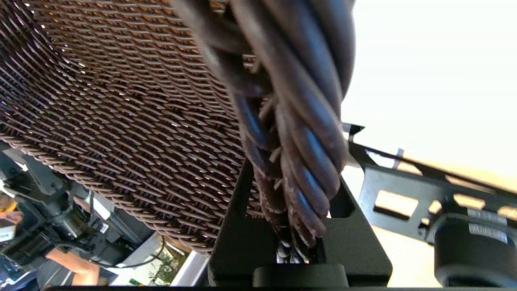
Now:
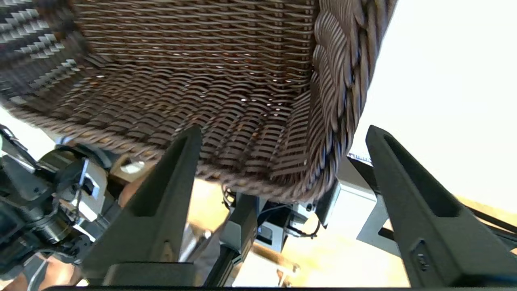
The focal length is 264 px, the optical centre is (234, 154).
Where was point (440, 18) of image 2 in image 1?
out of view
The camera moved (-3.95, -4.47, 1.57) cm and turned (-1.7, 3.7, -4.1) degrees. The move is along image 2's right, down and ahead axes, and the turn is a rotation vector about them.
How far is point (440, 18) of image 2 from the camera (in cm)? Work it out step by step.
Same point in image 1: out of view, so can't triangulate
Depth by eye ≈ 29.1 cm
